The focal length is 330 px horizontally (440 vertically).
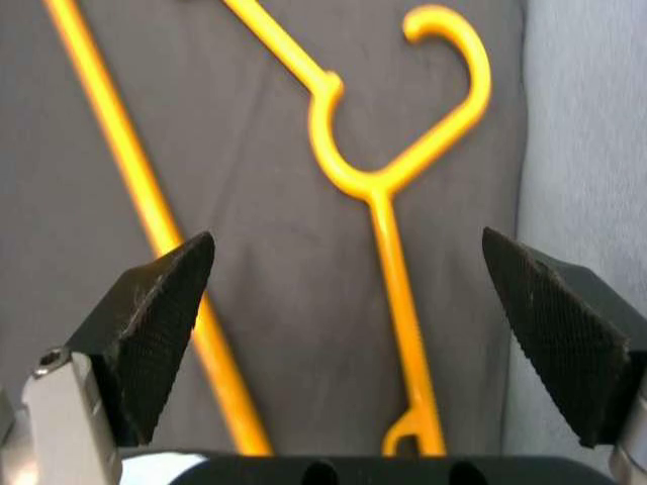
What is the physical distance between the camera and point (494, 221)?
0.18 metres

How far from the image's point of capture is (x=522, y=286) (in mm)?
95

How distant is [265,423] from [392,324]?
0.07m

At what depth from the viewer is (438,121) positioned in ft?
0.61

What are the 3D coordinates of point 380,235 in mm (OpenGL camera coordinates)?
(31, 3, -167)

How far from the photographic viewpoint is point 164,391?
87mm

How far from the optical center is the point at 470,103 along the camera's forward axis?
17.9cm

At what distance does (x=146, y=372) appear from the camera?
3.11 inches

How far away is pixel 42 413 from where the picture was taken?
6.0cm

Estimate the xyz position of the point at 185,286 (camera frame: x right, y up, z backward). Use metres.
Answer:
(-0.041, -0.009, -0.099)

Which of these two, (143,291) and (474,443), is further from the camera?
(474,443)

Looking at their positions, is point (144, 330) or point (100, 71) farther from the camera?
point (100, 71)

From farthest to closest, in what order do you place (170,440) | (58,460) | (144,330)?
(170,440), (144,330), (58,460)

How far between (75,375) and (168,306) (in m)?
0.03

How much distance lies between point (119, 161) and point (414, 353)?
16.8 cm

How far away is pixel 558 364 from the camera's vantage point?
0.08m

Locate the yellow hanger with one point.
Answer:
(389, 193)
